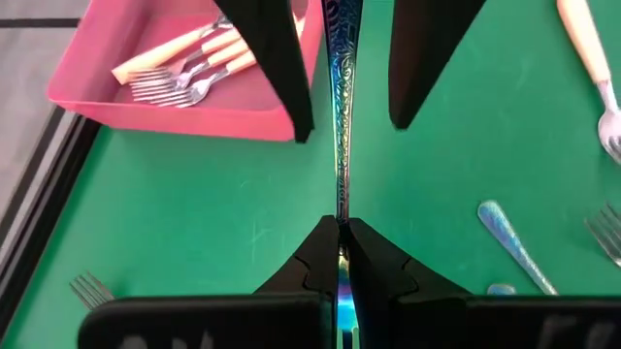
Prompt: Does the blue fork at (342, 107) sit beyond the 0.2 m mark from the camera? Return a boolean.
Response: False

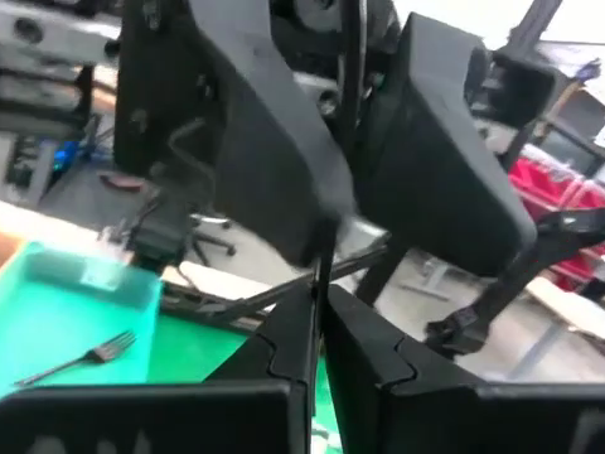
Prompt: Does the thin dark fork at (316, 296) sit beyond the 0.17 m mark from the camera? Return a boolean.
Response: False

